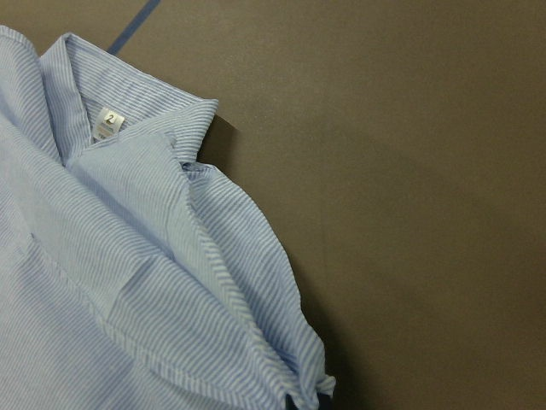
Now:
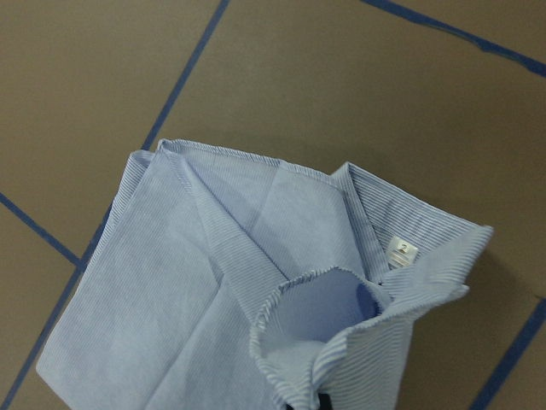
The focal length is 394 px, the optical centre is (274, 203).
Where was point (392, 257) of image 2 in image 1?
moved
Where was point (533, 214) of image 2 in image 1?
out of view
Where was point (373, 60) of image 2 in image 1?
out of view
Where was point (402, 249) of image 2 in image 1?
moved
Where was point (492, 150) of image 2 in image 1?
out of view
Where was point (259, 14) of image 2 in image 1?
out of view
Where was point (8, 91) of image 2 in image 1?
out of view
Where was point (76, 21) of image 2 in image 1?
out of view
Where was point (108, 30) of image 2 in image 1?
out of view
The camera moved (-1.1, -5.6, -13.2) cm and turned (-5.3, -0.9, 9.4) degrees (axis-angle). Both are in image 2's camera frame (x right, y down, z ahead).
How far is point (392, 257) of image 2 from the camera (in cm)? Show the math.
In image 1: it moved, so can't triangulate
Depth by eye ≈ 31.8 cm
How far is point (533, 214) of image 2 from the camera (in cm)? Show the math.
In image 1: out of view, so can't triangulate
Depth by eye ≈ 31.1 cm
